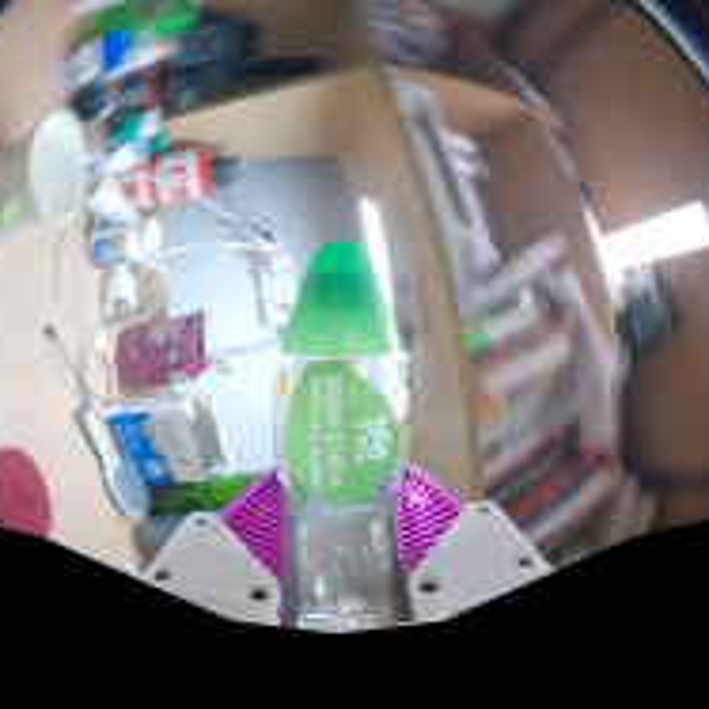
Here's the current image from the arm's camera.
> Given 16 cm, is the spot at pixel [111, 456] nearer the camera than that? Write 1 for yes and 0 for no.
0
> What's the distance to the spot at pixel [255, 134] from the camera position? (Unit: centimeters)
48.2 cm
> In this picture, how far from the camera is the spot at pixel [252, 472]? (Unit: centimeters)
48.2 cm
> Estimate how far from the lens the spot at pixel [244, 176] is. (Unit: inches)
25.2 in
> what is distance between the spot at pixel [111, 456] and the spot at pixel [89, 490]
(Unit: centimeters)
7.6 cm
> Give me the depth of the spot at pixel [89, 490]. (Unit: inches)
10.3 in
